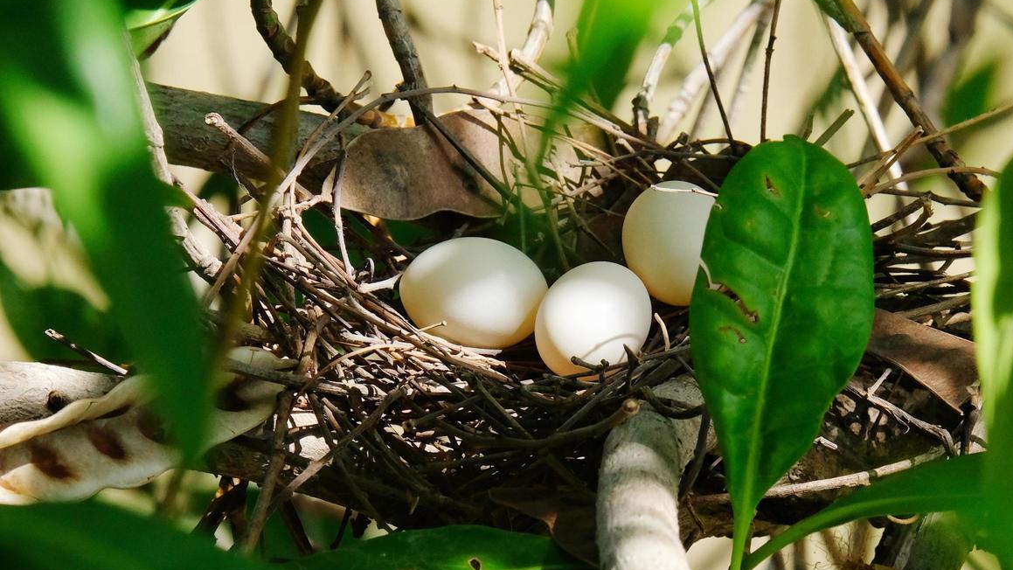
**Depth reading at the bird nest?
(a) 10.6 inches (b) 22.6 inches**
(a) 10.6 inches

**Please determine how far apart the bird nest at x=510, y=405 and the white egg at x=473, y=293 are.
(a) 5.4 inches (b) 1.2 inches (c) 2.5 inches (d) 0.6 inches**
(b) 1.2 inches

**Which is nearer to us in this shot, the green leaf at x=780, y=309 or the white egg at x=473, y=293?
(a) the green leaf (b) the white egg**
(a) the green leaf

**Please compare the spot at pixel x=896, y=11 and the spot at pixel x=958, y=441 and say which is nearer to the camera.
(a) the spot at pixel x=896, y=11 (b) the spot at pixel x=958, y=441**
(b) the spot at pixel x=958, y=441

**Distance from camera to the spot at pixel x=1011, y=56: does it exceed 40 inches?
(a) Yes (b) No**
(b) No

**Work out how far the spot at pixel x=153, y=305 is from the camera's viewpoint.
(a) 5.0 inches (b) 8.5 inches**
(a) 5.0 inches

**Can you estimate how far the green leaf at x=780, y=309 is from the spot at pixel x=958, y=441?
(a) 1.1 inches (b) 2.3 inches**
(b) 2.3 inches

